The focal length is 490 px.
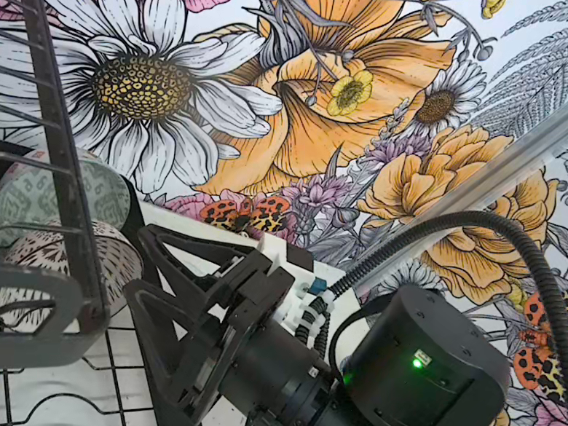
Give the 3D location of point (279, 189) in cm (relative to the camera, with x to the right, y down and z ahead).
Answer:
(-1.2, -3.2, 71.2)

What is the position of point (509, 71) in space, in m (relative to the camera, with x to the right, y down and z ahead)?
(0.294, -0.176, 0.692)

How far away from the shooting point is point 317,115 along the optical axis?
627 millimetres

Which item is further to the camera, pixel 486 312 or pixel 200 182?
pixel 486 312

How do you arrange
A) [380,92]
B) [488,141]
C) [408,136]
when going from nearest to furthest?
[380,92]
[408,136]
[488,141]

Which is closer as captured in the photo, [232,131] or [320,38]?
[320,38]

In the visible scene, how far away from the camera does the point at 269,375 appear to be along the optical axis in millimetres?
284

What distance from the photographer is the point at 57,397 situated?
35.8cm

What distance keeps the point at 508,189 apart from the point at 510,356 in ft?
0.810

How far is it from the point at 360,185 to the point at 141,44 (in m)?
0.409

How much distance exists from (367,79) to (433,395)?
0.437 metres

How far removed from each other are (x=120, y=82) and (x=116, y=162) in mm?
109

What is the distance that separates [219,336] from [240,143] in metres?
0.363

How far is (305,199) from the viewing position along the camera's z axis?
2.455 ft

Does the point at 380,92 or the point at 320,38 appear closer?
the point at 320,38

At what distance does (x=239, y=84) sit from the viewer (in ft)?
1.801

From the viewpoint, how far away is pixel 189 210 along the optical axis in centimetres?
67.8

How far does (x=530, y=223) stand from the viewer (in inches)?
31.73

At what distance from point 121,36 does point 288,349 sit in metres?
0.329

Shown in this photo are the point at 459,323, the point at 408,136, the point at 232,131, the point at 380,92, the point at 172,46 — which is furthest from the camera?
the point at 408,136

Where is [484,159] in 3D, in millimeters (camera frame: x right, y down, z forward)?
(315, -80, 828)

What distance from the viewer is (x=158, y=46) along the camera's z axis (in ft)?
1.577

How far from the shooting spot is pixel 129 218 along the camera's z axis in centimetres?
47.8
